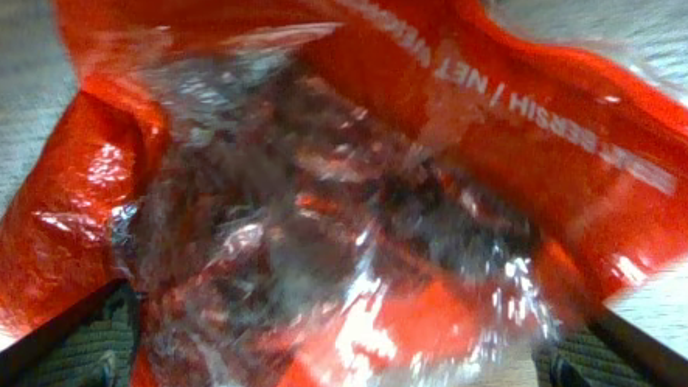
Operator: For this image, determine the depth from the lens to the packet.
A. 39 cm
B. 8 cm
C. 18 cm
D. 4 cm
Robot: B. 8 cm
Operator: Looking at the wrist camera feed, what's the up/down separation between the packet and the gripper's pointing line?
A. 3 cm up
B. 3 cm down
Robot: A. 3 cm up
